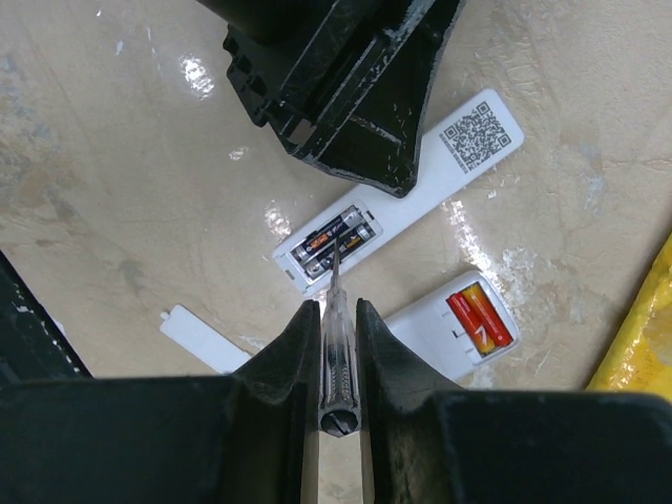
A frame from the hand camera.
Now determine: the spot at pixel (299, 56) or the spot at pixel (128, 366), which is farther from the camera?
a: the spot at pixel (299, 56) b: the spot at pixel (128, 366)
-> b
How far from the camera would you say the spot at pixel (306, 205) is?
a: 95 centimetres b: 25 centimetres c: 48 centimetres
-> b
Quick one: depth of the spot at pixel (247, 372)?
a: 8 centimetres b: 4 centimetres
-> a
